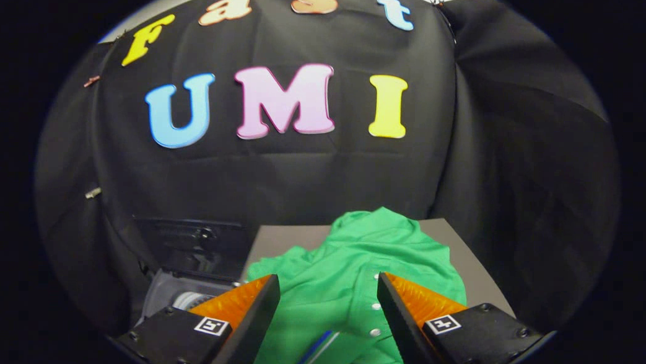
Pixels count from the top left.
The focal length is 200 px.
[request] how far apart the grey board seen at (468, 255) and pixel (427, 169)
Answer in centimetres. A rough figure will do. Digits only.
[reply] 73
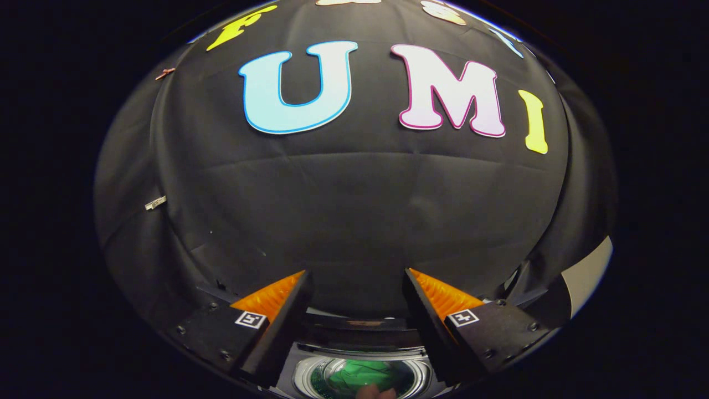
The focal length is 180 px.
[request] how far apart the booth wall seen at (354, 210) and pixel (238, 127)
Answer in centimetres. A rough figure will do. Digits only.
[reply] 49
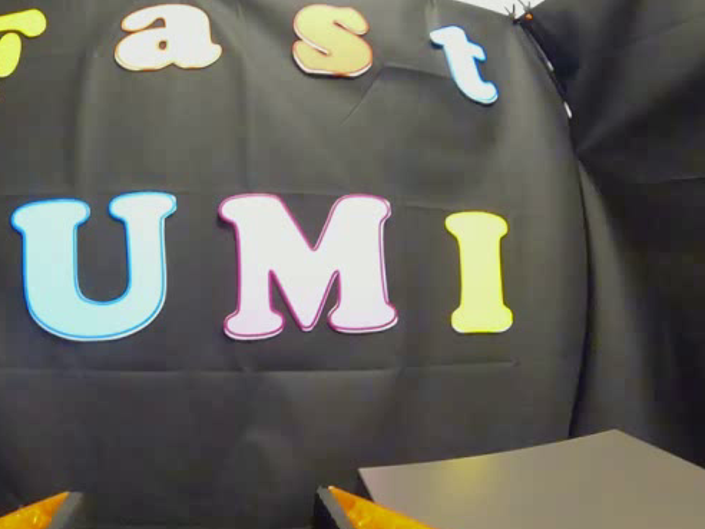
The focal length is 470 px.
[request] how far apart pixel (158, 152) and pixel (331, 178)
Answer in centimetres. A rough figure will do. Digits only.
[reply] 33
